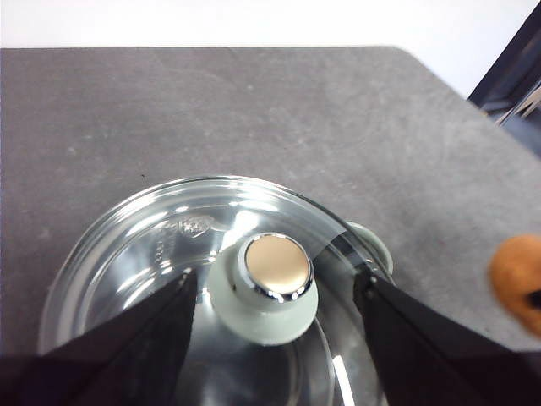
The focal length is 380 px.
**Question:** Please compare the surface at (200, 320) and the surface at (382, 351) and say which is nearer to the camera.
**Answer:** surface at (382, 351)

**Question:** How far does the camera sit from the surface at (64, 26), in centimeters? Digits only.
**Answer:** 57.7

**Question:** In this picture, how far from the camera is the surface at (151, 70), in centimeters? Digits only.
**Answer:** 63.7

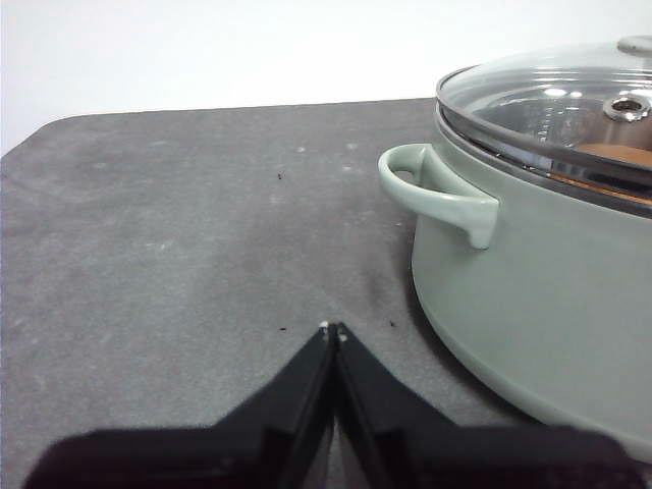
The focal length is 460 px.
**Question:** Please compare the surface at (391, 182) and the surface at (572, 446) and say which is nearer to the camera.
**Answer:** surface at (572, 446)

**Question:** How far does the camera sit from the surface at (355, 112), in centimeters? Digits only.
**Answer:** 69.9

**Question:** In this picture, how far from the camera is the surface at (603, 210), in centimeters? Digits only.
**Answer:** 16.6

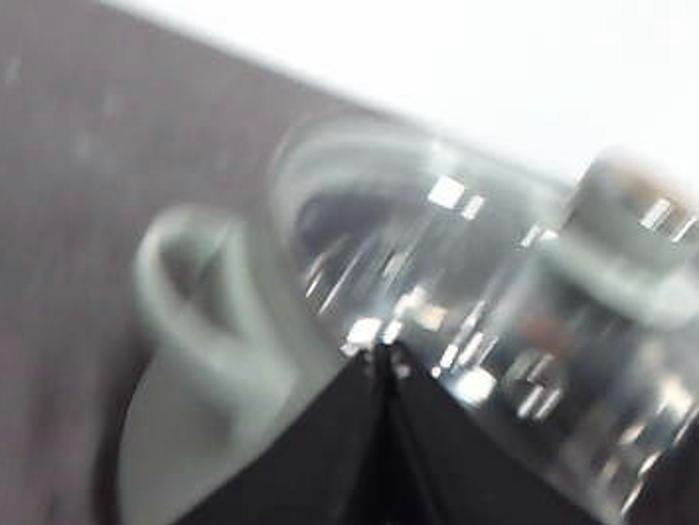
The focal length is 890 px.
**Question:** Please compare the surface at (520, 160) and the surface at (232, 431) and say which is nearer to the camera.
**Answer:** surface at (232, 431)

**Question:** How far does the camera sit from the surface at (8, 332), in centimeters? Digits only.
**Answer:** 39.0

**Question:** In this picture, how far from the camera is the surface at (664, 22), in centimeters? Digits only.
**Answer:** 90.9

